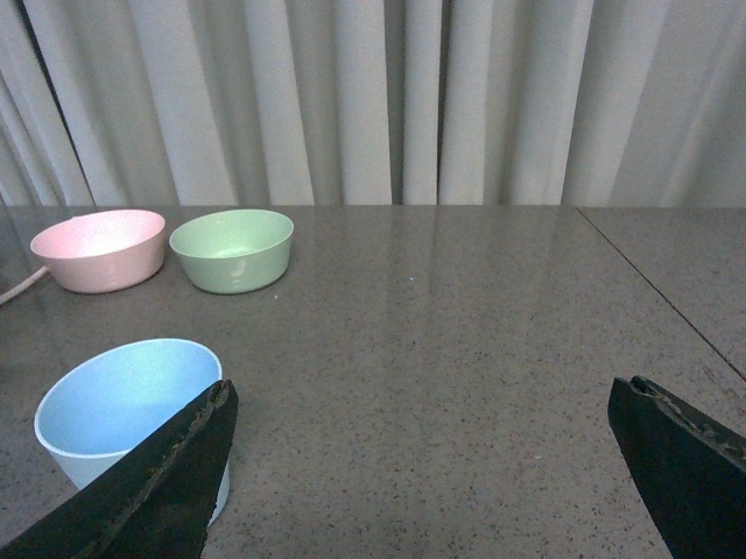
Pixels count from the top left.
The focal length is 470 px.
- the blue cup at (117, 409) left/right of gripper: left
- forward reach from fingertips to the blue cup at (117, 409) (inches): 3.7
